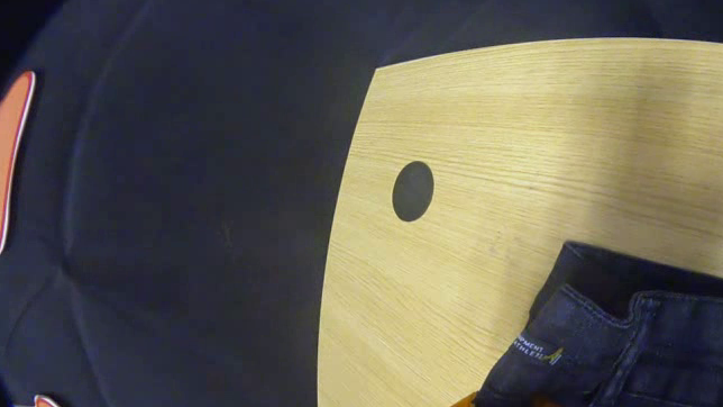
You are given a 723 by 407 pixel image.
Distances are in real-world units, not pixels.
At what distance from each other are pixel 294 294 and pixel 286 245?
0.228 ft

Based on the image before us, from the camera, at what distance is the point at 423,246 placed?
28.6 cm

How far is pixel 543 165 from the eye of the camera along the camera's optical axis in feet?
0.660

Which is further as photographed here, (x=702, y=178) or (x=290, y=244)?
(x=290, y=244)

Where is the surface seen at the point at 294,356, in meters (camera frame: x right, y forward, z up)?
(-0.103, 0.432, -0.218)

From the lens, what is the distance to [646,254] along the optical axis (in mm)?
135

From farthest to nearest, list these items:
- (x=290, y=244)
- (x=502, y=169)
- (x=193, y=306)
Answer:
(x=290, y=244) → (x=193, y=306) → (x=502, y=169)

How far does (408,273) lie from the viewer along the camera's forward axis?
299 millimetres

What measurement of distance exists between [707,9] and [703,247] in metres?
0.621

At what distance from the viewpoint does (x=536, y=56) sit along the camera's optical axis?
0.225 m

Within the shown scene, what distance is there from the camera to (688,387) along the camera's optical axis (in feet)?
0.283

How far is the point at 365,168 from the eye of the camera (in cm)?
39.4

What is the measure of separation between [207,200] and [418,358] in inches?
10.12

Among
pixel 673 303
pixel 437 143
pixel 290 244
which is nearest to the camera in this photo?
pixel 673 303

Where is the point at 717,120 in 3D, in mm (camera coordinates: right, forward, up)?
(169, 109, 58)

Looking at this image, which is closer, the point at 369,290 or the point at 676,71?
the point at 676,71

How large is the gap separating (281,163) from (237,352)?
0.796 ft

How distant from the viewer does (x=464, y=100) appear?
28.0 cm

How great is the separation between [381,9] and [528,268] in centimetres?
37.5

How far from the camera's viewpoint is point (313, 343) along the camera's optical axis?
0.450 m

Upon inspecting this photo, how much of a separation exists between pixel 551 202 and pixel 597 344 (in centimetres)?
11.1

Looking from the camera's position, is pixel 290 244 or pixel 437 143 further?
pixel 290 244

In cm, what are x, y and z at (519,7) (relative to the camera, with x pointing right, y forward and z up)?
(17.5, 38.4, 30.8)
